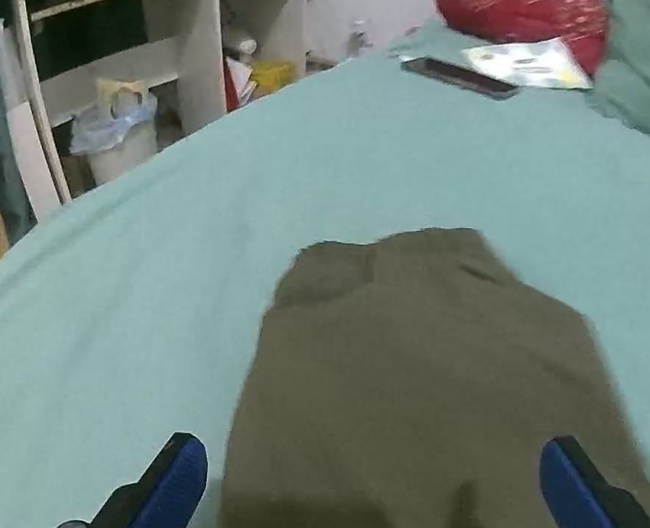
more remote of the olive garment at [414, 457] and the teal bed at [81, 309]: The teal bed.
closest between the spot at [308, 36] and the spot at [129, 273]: The spot at [129, 273].
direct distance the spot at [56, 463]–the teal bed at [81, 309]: 10.2 cm.
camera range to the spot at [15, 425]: 18.4 cm.
